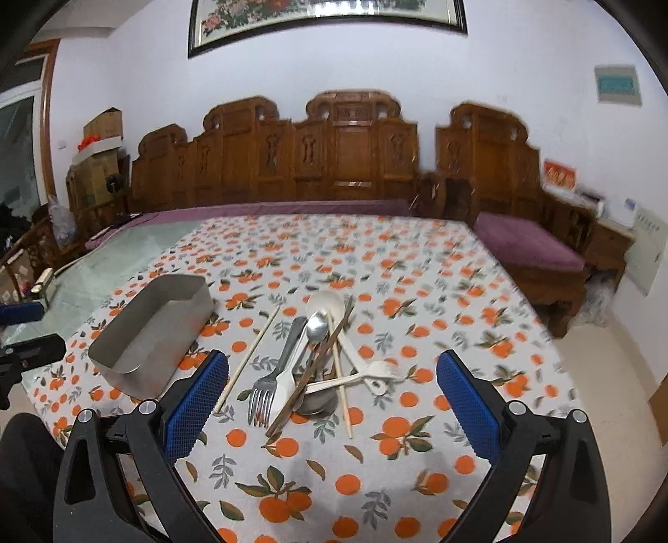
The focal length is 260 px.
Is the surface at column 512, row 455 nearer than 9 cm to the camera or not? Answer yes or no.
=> Yes.
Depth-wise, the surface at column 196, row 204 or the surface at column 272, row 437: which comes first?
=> surface at column 272, row 437
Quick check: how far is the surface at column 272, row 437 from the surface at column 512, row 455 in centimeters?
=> 22
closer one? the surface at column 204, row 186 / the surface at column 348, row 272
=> surface at column 348, row 272
